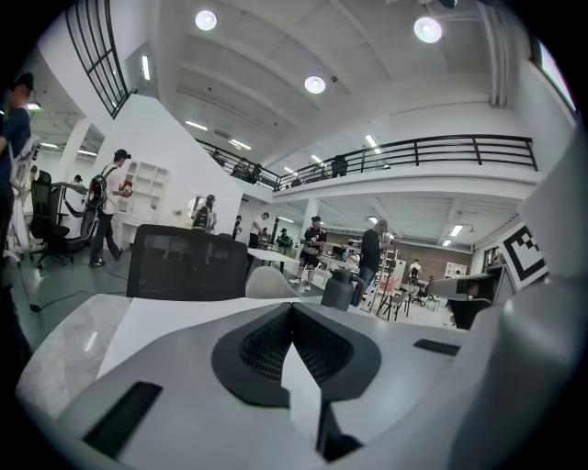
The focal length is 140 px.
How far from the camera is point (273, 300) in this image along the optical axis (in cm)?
59.5

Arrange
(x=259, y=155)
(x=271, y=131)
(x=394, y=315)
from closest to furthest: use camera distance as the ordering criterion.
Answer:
(x=394, y=315), (x=271, y=131), (x=259, y=155)

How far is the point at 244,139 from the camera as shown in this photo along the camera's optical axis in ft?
20.10

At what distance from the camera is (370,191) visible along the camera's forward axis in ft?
7.97

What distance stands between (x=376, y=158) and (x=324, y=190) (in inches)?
58.96

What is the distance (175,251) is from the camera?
41.2cm

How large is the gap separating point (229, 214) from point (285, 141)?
4.73m

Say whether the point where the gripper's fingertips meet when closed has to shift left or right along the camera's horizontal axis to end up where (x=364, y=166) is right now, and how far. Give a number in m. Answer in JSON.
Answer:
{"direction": "right", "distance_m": 1.853}

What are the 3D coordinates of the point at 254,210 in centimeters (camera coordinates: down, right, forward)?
(-111.0, -150.8, 574.6)

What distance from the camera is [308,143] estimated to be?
462.0cm

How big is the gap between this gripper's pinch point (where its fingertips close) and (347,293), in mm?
519

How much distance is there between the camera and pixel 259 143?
6.44m

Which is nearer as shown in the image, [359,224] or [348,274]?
[348,274]

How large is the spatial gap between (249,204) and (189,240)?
5.46m

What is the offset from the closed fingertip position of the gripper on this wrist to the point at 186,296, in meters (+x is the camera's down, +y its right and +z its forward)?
(0.154, -0.372, 0.286)

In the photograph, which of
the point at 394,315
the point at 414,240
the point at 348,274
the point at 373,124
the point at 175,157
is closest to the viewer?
the point at 348,274

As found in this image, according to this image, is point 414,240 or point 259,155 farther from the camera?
point 259,155

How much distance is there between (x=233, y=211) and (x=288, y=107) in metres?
4.57

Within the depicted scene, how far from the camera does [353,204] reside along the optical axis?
4.02 m

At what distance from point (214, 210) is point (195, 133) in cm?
611.6

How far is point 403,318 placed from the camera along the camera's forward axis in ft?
7.79

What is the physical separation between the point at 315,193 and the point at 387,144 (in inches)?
82.11

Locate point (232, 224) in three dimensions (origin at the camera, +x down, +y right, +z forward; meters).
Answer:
(-0.304, -1.424, 3.288)

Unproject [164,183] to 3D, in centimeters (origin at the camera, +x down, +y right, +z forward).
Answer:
(-110.7, -258.1, 217.3)

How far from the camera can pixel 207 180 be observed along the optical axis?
2.77m

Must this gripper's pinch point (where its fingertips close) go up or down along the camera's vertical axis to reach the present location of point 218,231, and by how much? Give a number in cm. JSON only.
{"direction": "up", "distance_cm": 17.0}

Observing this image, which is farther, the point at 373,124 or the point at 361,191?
the point at 373,124
